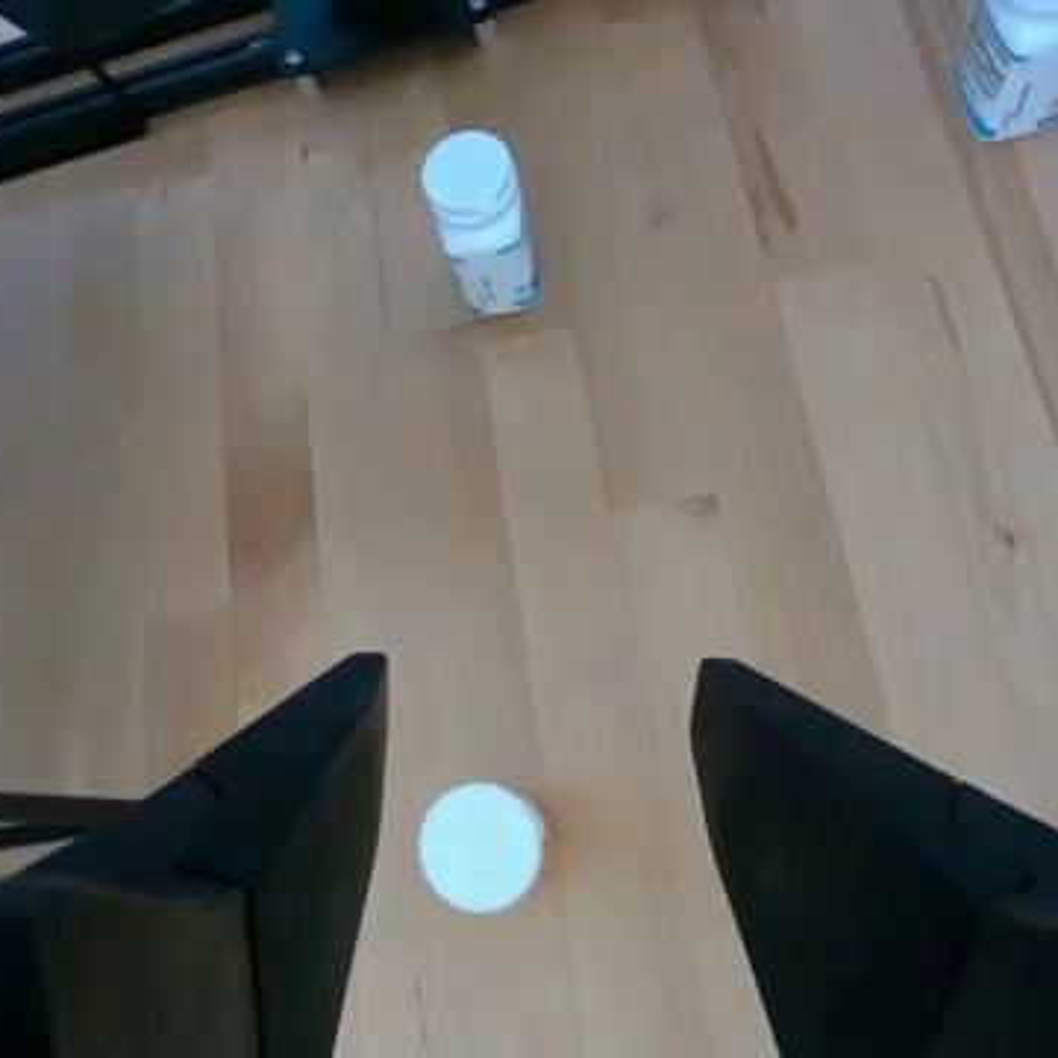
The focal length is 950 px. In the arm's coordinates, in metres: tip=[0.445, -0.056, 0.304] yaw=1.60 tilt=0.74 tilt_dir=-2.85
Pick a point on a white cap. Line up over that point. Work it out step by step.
White cap: at (486, 833)
Where the gripper would land: (665, 839)
Error right in the picture ≈ -0.060 m
Error up in the picture ≈ 0.000 m
Picture right, in the arm's axes = (cos(yaw), sin(yaw)) = (cos(1.60), sin(1.60)) = (-0.029, 1.000)
Picture up, in the arm's axes = (-sin(yaw), cos(yaw)) = (-1.000, -0.029)
Move = error right × picture right + error up × picture up = -0.060 × (-0.029, 1.000) + 0.000 × (-1.000, -0.029) = (0.002, -0.060) m
Target = tip + move = (0.445, -0.056) + (0.002, -0.060) = (0.447, -0.116) m
Distance to move = √(0.002² + (-0.060)²) = 0.060 m
Lined up to begin with (within 0.02 m)? 0.060 ≥ 0.02, so no
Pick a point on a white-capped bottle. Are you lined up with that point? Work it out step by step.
White-capped bottle: at (1027, 45)
Where the gripper would land: (665, 839)
Error right in the picture ≈ 0.176 m
Error up in the picture ≈ 0.306 m
Picture right, in the arm's axes = (cos(yaw), sin(yaw)) = (cos(1.60), sin(1.60)) = (-0.029, 1.000)
Picture up, in the arm's axes = (-sin(yaw), cos(yaw)) = (-1.000, -0.029)
Move = error right × picture right + error up × picture up = 0.176 × (-0.029, 1.000) + 0.306 × (-1.000, -0.029) = (-0.311, 0.167) m
Target = tip + move = (0.445, -0.056) + (-0.311, 0.167) = (0.134, 0.111) m
Distance to move = √((-0.311)² + 0.167²) = 0.353 m
Lined up (within 0.02 m)? 0.353 ≥ 0.02, so no
